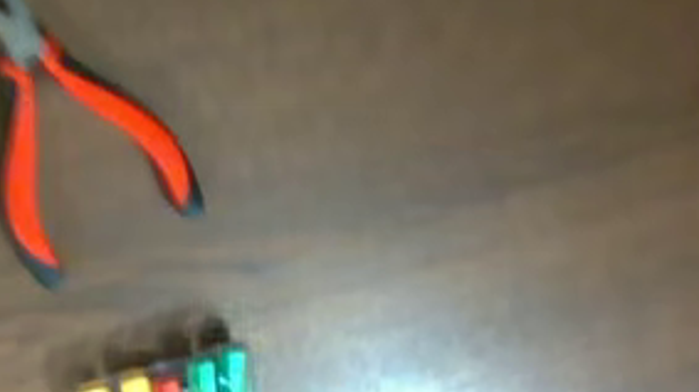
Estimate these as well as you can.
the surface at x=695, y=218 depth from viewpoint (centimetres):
39.4
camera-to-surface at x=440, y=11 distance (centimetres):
33.8
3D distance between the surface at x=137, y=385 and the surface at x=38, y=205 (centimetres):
7.8
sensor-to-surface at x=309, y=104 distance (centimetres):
32.0
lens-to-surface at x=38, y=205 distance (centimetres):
28.3
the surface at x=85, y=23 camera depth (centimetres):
28.5
